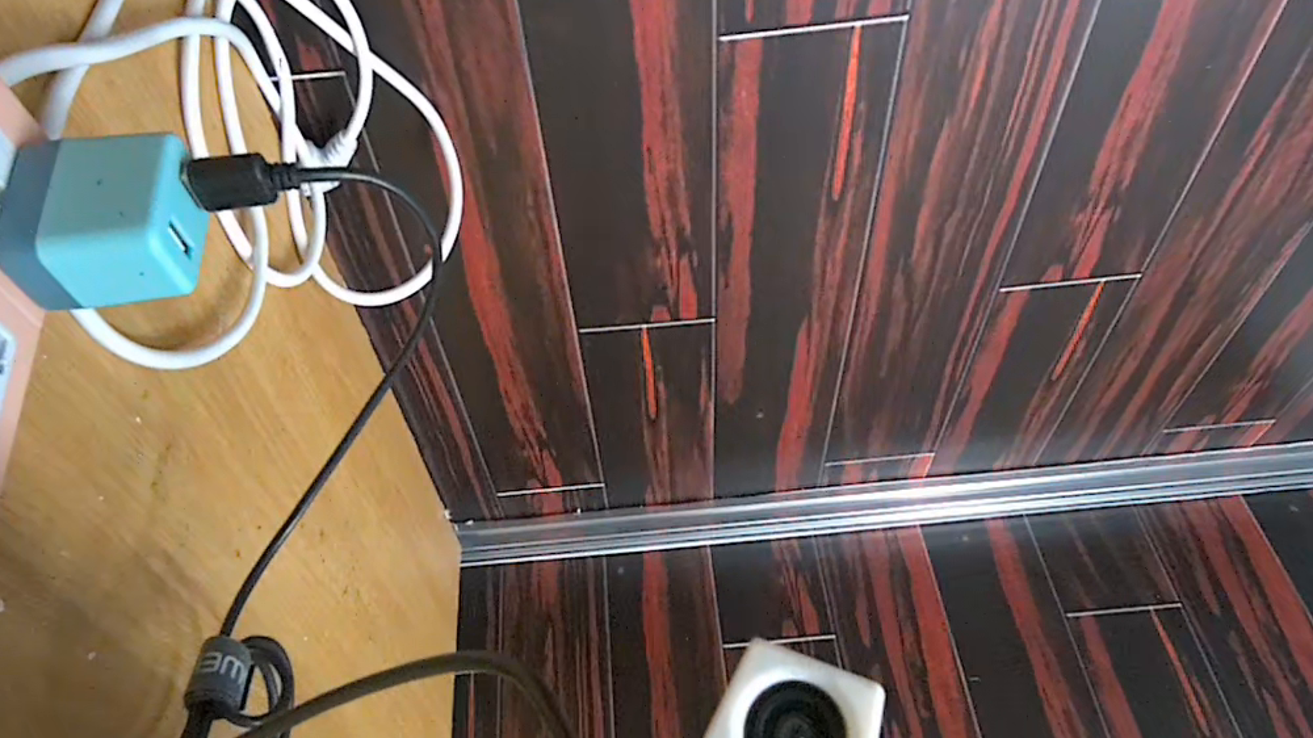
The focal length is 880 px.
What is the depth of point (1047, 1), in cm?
50.2
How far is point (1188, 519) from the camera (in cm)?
91.0
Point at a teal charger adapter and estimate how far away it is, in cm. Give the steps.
Position in the image: (104, 221)
Edge pixels: (91, 138), (106, 306)
Span in pixels = √((106 − 91)² + (306 − 138)²) = 169 px
Real span ≈ 4.5 cm
Distance from the camera = focal length × real span / span in pixels = 880 × 4.5 / 169 = 23.4 cm
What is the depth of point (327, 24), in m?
0.477
